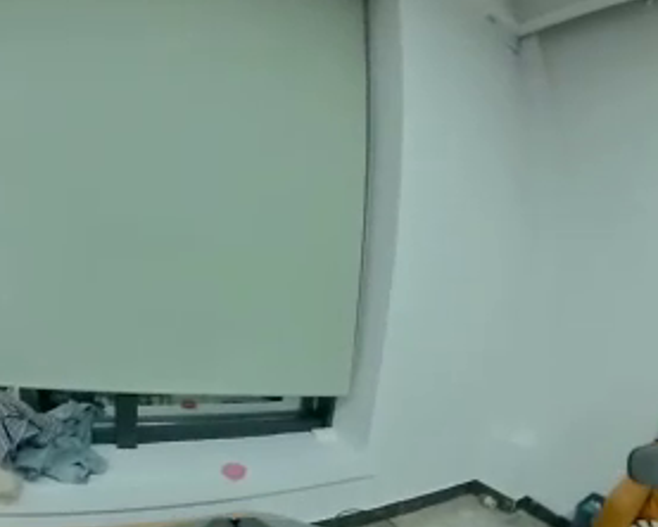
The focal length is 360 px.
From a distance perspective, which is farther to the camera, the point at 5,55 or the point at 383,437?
the point at 383,437

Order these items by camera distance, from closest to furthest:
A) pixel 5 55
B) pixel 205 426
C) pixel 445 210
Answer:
pixel 5 55 < pixel 205 426 < pixel 445 210

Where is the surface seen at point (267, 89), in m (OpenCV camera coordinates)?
(-0.198, -0.649, 1.288)

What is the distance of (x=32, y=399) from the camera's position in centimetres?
86.1

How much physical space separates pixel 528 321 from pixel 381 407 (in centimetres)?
106.2

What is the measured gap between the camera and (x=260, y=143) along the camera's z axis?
1266 mm

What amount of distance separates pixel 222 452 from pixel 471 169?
1.60 metres

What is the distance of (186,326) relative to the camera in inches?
43.92

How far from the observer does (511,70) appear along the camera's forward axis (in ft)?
6.47

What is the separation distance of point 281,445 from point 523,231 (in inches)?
63.35

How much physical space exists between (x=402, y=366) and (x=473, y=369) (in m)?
0.48

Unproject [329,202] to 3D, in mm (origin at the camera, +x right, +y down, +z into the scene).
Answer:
(4, -231, 1410)

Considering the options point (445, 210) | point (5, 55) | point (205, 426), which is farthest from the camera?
point (445, 210)

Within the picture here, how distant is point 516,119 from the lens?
1.94 m

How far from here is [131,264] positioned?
1.03m

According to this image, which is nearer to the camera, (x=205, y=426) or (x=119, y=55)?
(x=119, y=55)

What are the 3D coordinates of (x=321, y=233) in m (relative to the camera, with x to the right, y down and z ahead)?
(-0.025, -0.113, 1.390)

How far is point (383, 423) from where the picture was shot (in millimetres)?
1377

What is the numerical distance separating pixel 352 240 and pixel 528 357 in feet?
3.98

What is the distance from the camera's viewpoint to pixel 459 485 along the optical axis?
5.625ft

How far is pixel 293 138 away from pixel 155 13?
670 mm

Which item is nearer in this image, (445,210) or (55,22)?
(55,22)

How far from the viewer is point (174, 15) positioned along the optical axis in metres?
1.11
